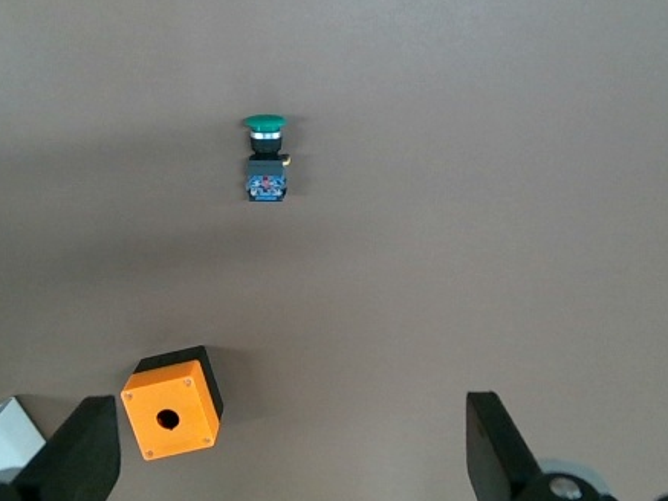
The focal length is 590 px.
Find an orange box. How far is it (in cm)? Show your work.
Pixel: (170, 396)
Opposite edges: (160, 354), (184, 450)
Apparent size = sqrt((184 - 160)^2 + (450 - 354)^2) = 99 px
True size: about 9.8 cm
Depth = focal length * true size / apparent size = 590 * 9.8 / 99 = 58.4 cm
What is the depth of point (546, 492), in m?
0.10
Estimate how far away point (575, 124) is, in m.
0.57
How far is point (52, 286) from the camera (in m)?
0.60
